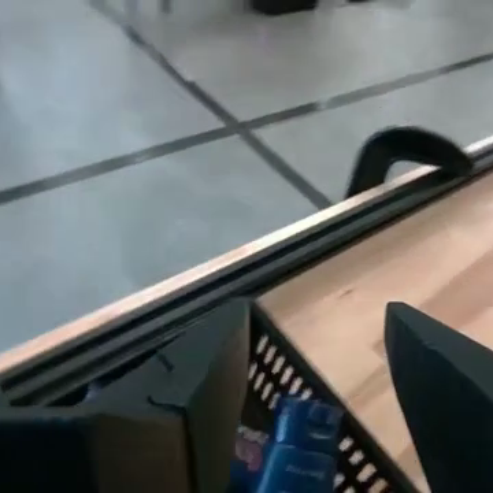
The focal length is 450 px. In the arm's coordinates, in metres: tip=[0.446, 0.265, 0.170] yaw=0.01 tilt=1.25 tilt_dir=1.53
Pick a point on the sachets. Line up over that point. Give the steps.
Sachets: pixel (295, 445)
Going straight down, the gripper lands at: (267, 482)
Error right in the picture ≈ 0.010 m
Error up in the picture ≈ 0.011 m
Picture right, in the arm's axes = (cos(yaw), sin(yaw)) = (cos(0.01), sin(0.01)) = (1.000, 0.010)
Picture up, in the arm's axes = (-sin(yaw), cos(yaw)) = (-0.010, 1.000)
Move = error right × picture right + error up × picture up = 0.010 × (1.000, 0.010) + 0.011 × (-0.010, 1.000) = (0.010, 0.011) m
Goal = tip + move = (0.446, 0.265) + (0.010, 0.011) = (0.456, 0.276) m
Length of the move = √(0.010² + 0.011²) = 0.015 m
Lined up before the move (within 0.02 m)? 0.015 < 0.02, so yes
